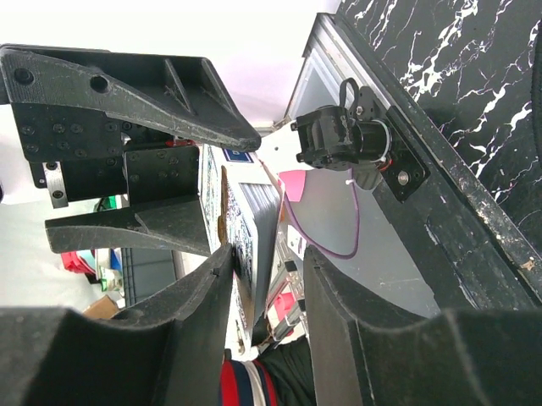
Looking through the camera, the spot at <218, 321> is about 4 inches away.
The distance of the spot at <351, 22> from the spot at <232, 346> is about 38 inches.
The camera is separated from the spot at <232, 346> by 42 inches.
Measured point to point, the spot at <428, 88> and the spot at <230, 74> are 17 inches apart.
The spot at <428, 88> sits 17 inches from the camera.
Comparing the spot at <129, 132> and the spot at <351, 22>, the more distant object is the spot at <351, 22>.
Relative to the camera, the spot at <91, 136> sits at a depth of 8 inches.
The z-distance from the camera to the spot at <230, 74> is 28 inches.
